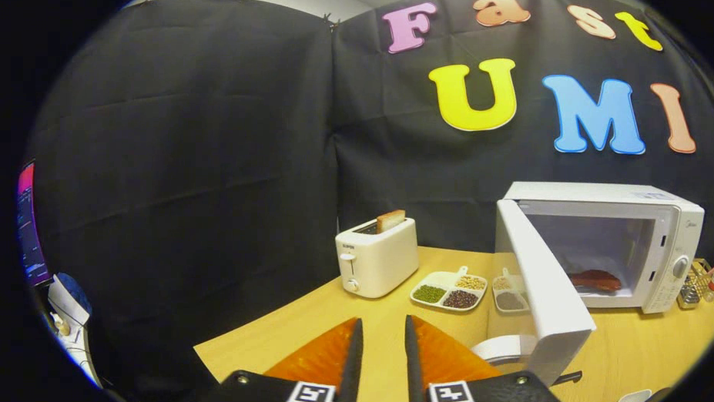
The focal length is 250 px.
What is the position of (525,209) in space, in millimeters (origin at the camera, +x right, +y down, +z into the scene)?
(264, 10, 334)

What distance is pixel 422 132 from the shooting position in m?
0.86

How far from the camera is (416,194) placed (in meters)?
0.90

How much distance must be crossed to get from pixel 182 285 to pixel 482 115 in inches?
45.58

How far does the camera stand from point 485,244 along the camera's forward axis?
2.519 feet

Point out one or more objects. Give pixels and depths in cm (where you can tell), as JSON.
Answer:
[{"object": "white microwave", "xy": [646, 241]}, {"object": "white toaster", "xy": [378, 256], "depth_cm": 50.1}, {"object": "wooden table", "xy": [627, 353]}]

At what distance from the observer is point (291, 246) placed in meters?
0.89

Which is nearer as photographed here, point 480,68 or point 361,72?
point 480,68

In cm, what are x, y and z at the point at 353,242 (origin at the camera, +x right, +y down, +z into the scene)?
(-0.7, 9.7, 50.5)

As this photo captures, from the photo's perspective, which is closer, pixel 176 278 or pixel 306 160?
pixel 176 278

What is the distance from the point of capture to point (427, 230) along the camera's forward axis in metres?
0.89

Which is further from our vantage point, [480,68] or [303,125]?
[303,125]

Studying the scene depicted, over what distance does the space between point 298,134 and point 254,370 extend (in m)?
0.85

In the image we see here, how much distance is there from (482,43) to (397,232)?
0.85 meters

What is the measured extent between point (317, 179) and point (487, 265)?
2.270 feet

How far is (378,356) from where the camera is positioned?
32.7 centimetres

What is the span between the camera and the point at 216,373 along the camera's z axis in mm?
287

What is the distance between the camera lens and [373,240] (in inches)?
19.58
